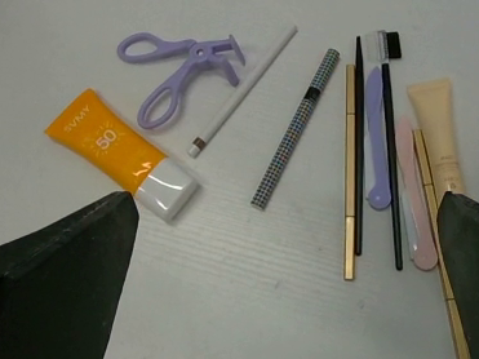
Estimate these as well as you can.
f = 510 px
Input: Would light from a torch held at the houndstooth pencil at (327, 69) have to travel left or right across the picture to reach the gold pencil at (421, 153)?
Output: right
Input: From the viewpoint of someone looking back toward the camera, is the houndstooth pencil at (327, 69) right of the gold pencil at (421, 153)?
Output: yes
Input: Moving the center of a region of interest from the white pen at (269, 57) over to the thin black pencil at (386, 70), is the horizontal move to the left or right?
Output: right
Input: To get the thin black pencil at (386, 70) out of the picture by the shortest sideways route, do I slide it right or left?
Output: right
